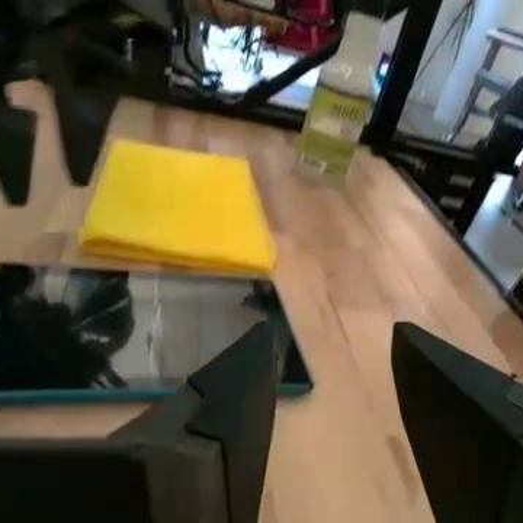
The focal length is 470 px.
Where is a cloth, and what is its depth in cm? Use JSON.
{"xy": [183, 204], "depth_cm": 42.8}
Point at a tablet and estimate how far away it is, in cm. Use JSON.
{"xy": [103, 342], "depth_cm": 27.9}
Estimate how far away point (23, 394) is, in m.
0.234
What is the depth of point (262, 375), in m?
0.082
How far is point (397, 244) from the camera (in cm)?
50.6
